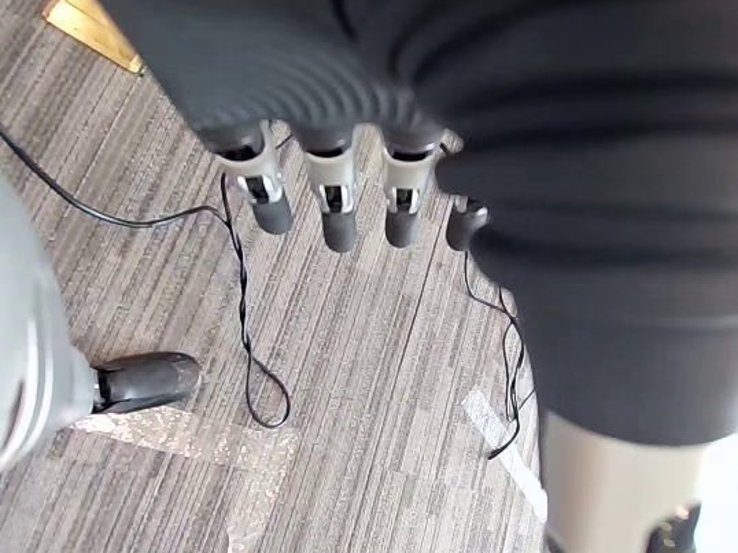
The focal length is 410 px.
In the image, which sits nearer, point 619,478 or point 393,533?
point 619,478

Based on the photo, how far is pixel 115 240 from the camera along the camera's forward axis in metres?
0.59

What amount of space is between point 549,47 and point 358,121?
1.68 inches

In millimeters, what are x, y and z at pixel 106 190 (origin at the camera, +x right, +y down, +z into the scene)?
(-364, -119, 596)

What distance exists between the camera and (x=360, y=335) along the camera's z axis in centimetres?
76.0

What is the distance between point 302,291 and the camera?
2.351 feet

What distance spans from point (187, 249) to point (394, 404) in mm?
452

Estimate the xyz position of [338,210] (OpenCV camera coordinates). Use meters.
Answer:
(-0.013, -0.028, 0.180)

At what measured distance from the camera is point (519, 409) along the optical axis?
951mm

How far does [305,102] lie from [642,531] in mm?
103

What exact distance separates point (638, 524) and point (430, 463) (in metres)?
0.80

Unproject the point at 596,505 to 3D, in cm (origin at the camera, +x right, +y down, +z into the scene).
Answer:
(4.5, 4.5, 7.8)

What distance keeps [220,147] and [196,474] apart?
618 mm

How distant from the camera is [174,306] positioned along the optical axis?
0.62 m

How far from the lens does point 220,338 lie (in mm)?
641

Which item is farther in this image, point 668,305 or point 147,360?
point 147,360

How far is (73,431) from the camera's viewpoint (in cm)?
54.1

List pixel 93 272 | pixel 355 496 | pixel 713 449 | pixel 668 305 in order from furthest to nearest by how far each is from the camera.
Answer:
pixel 355 496 > pixel 93 272 > pixel 713 449 > pixel 668 305

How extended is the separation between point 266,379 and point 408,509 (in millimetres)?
375

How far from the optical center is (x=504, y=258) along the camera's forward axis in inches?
2.48

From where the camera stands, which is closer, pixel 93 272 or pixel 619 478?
pixel 619 478

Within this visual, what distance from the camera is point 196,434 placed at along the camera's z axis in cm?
60.7

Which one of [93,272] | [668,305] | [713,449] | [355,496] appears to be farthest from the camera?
[355,496]
